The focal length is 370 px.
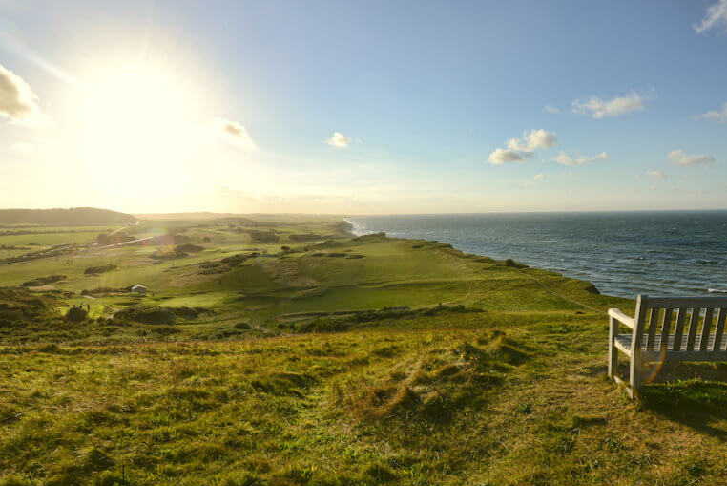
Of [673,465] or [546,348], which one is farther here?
[546,348]

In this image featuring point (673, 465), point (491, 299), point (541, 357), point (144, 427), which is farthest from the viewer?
point (491, 299)

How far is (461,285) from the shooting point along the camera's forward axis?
133 feet

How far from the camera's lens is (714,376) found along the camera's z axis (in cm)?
676

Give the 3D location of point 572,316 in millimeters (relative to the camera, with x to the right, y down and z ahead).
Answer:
(14115, 5020, 22533)

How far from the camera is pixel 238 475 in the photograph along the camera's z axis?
5.91 m

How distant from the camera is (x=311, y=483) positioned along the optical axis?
559cm

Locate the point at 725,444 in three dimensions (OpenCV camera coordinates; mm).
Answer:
(5598, 3134, 4831)

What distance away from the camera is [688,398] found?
587 cm

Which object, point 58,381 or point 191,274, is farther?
point 191,274

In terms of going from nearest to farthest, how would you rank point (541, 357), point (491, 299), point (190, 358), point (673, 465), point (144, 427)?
point (673, 465)
point (144, 427)
point (541, 357)
point (190, 358)
point (491, 299)

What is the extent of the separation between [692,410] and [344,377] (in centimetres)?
787

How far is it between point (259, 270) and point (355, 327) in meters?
36.7

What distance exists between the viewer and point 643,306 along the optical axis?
226 inches

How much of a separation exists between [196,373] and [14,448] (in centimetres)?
456

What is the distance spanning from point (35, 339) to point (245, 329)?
12662 millimetres

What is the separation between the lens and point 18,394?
354 inches

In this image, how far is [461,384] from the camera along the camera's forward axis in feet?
25.7

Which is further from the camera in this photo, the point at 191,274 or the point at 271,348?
the point at 191,274

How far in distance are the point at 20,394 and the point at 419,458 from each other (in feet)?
29.0

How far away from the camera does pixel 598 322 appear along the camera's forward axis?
590 inches

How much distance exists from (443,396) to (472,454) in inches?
66.7

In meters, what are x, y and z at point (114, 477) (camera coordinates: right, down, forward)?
(-3.71, 3.63, 6.10)
